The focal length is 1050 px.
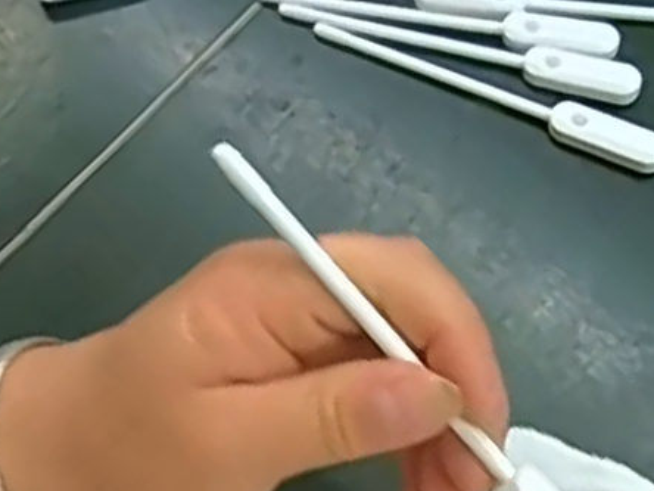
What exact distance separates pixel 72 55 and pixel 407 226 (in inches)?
10.35

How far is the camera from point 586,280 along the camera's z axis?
37.1 cm

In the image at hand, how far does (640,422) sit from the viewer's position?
349mm

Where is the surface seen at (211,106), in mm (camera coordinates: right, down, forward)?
(-44, -54, 415)

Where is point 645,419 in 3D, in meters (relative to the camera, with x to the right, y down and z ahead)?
(0.108, 0.059, 0.349)

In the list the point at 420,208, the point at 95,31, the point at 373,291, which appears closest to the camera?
the point at 373,291

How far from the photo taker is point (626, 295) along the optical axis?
36.7 cm

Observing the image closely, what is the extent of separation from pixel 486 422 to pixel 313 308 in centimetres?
4.7

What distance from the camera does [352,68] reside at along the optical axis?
0.411m

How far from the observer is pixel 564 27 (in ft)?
1.319

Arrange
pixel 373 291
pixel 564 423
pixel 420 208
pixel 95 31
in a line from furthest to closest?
pixel 95 31, pixel 420 208, pixel 564 423, pixel 373 291

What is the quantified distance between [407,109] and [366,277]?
0.592 ft

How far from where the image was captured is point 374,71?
1.341 ft

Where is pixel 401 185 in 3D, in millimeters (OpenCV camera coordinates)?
(28, -22, 390)

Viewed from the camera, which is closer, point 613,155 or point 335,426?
point 335,426

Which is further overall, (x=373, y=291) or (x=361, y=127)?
(x=361, y=127)

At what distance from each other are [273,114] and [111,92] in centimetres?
19.5

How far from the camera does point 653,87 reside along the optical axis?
395 millimetres

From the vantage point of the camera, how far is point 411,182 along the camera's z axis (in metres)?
0.390

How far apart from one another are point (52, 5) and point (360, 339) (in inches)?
9.94

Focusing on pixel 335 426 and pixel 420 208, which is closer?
pixel 335 426

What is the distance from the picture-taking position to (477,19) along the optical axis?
408 mm

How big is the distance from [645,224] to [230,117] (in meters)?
0.162
